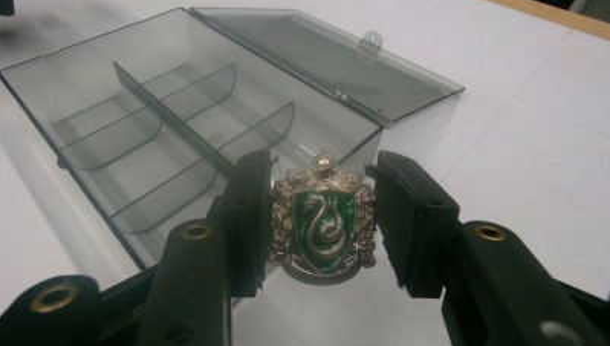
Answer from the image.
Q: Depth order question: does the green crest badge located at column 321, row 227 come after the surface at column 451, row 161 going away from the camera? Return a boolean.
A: false
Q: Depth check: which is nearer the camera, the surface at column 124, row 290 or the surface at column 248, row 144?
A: the surface at column 124, row 290
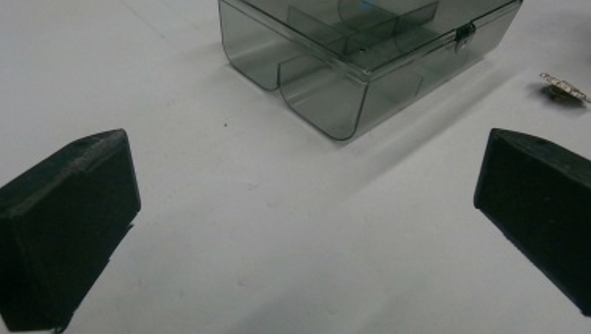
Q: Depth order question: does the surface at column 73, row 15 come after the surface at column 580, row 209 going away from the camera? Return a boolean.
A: true
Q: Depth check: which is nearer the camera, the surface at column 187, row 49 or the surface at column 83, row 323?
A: the surface at column 83, row 323
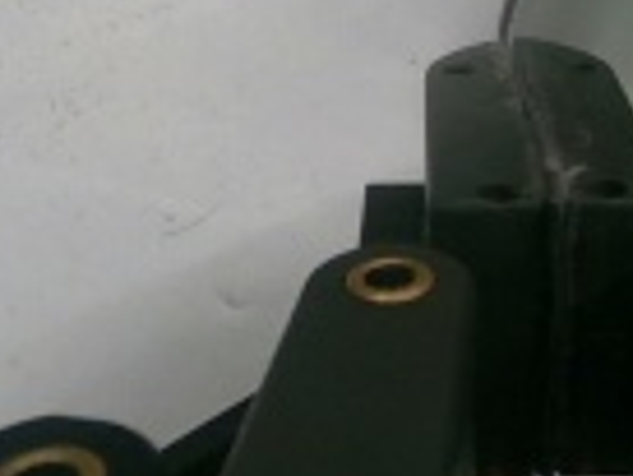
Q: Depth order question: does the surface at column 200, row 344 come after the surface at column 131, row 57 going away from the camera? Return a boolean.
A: false
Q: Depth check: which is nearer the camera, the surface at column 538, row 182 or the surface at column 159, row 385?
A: the surface at column 538, row 182
